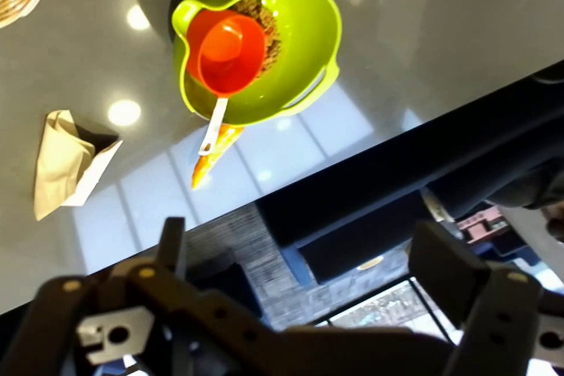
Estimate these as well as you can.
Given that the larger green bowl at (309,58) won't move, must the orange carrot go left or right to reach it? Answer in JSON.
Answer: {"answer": "right"}
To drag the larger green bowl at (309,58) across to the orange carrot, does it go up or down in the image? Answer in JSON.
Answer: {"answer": "down"}
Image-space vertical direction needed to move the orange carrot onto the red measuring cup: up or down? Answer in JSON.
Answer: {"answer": "up"}
